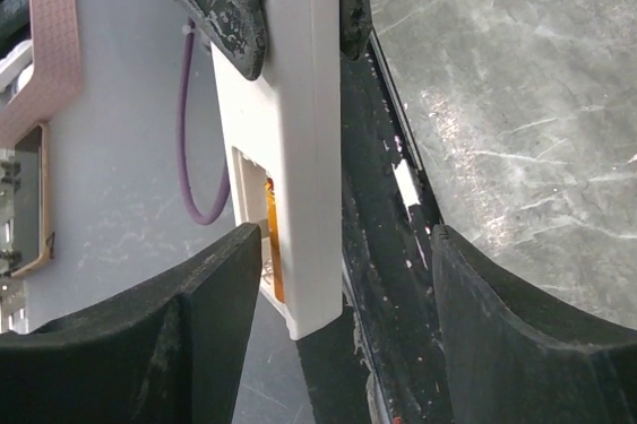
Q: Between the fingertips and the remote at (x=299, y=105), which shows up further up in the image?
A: the remote at (x=299, y=105)
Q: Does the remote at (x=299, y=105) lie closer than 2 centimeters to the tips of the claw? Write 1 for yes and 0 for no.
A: 0
